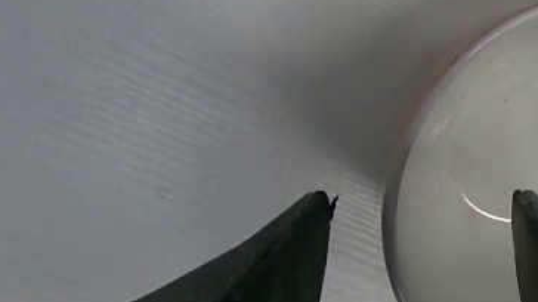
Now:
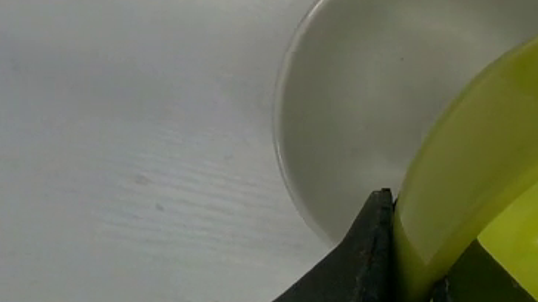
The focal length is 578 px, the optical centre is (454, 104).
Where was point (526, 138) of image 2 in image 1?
moved
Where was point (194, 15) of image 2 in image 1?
[267, 3]
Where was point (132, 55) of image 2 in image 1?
[180, 39]
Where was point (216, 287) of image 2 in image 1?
out of view
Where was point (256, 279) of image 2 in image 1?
out of view
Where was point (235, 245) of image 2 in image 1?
hidden
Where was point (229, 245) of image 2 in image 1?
hidden
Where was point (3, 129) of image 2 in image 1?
out of view
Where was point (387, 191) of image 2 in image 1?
on the gripper
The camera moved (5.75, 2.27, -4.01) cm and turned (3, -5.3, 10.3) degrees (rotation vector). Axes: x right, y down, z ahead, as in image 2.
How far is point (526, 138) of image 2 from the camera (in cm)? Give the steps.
Same point in image 1: it moved, so can't triangulate
Depth ≈ 8.8 cm
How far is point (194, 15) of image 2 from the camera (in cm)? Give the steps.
Same point in image 1: (267, 3)
Lens distortion: small
Without the rotation = (267, 3) rotated by (-3, 5.3, -10.3) degrees = (313, 65)
Disparity in x = 313 - 194 = 119 px
Pixels from centre = 313 - 454 = -141 px
Depth = (focal length * move right - pixels from centre * move ahead) / disparity = (578 * 5.75 - (-141) * (-4.01)) / 119 = (3323.5 - 565.41) / 119 = 2758.09 / 119 = 23.2 cm
